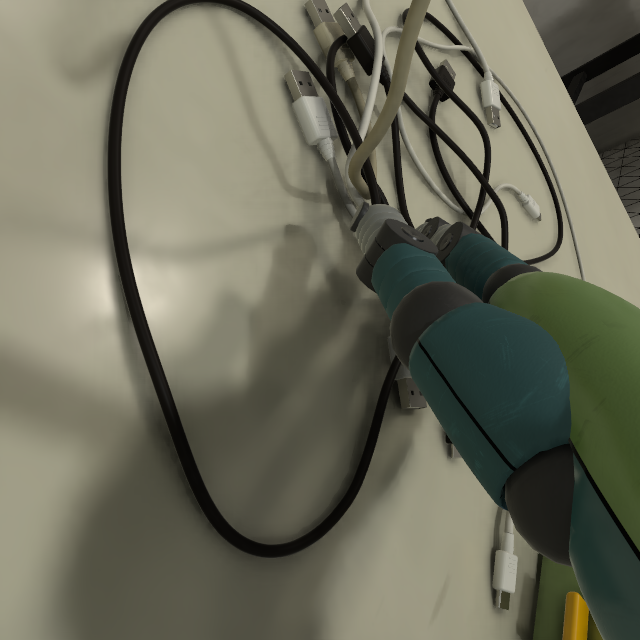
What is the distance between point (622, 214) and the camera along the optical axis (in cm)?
61.7

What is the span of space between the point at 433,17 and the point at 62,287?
1.070ft

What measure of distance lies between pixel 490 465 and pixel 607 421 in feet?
0.07

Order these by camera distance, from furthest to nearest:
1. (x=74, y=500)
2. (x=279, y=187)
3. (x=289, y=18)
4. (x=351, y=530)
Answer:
(x=289, y=18), (x=279, y=187), (x=351, y=530), (x=74, y=500)

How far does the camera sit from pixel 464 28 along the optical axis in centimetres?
40.8

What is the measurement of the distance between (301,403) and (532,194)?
309 mm

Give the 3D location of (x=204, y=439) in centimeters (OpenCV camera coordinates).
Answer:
(-3.3, 3.5, 16.4)

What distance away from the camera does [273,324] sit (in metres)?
0.20

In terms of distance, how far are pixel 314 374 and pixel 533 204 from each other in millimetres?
270

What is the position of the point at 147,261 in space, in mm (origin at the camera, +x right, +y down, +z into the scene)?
(-51, -17, 167)

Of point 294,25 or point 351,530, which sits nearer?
point 351,530

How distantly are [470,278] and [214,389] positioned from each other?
0.08 meters

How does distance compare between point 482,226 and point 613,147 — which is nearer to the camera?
point 482,226

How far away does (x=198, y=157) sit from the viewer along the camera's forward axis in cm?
19.3

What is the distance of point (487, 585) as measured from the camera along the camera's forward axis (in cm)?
24.4

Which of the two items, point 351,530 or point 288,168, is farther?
point 288,168

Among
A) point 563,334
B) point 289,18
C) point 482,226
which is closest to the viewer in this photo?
point 563,334

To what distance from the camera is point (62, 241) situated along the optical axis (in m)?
0.15

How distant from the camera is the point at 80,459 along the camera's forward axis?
13.8 centimetres

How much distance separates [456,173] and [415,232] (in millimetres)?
201

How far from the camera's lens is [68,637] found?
0.411 feet

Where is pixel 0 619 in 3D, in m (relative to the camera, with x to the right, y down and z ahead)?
(-0.066, 0.062, 0.117)

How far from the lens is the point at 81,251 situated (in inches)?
6.02
